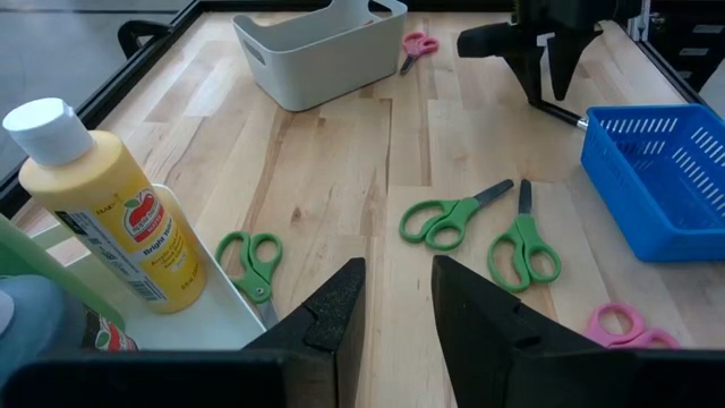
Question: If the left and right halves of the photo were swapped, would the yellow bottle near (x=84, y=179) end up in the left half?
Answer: no

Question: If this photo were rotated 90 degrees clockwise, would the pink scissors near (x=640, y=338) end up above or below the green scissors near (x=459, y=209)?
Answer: below

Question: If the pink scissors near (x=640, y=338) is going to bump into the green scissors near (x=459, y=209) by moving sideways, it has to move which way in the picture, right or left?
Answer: left

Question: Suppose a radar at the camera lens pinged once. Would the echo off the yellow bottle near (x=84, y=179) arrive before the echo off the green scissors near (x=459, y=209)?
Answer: yes

